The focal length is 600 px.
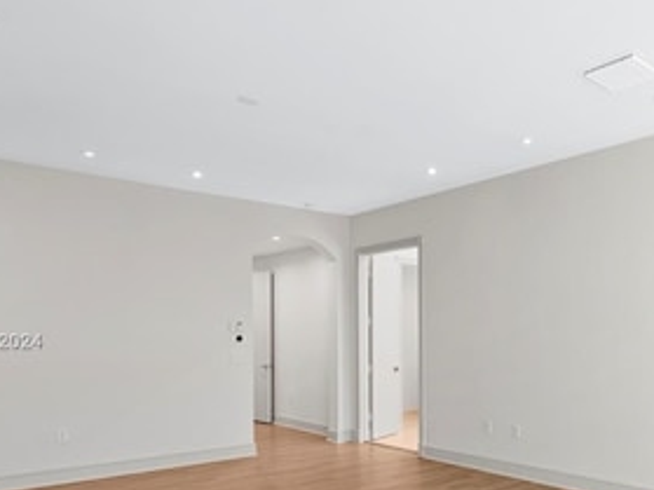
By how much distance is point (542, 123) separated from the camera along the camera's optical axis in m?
4.33

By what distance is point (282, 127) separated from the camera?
4.91m

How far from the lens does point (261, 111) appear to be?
4.62m

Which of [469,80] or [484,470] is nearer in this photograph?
[469,80]

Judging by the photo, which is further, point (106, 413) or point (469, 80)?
point (106, 413)

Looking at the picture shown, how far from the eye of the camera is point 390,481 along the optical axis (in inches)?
213

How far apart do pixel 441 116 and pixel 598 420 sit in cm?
269

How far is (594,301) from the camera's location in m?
4.63

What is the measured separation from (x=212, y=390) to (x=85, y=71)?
370cm

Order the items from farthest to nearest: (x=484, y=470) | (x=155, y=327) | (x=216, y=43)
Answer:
(x=155, y=327), (x=484, y=470), (x=216, y=43)

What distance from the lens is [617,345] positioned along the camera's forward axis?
4372 mm

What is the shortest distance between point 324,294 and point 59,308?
327 cm

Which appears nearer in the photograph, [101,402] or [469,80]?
[469,80]

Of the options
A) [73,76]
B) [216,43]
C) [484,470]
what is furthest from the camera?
[484,470]

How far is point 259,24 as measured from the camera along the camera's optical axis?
3.41 metres

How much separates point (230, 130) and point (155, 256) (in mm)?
2285

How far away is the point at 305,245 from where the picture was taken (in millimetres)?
8553

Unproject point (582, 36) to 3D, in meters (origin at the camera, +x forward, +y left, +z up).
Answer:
(3.08, -1.32, 1.07)

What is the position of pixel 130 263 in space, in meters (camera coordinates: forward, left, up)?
(6.75, 1.81, -0.26)

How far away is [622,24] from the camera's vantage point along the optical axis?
2923 millimetres

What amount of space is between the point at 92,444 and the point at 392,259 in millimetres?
3964

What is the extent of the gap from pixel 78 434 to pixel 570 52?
545 cm

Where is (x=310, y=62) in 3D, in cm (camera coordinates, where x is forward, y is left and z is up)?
(376, 3, 100)
